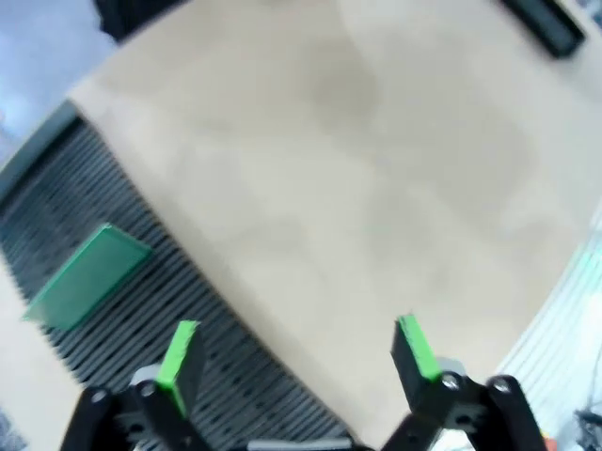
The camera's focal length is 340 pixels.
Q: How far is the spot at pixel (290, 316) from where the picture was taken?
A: 32.0 cm.
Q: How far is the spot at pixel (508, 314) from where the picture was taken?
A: 33.9 cm.
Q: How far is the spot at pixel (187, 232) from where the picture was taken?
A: 32.1 cm.
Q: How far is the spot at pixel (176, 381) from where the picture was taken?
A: 9.9 cm.
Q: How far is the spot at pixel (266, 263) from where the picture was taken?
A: 32.4 cm.
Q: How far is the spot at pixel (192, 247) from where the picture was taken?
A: 32.0 cm.
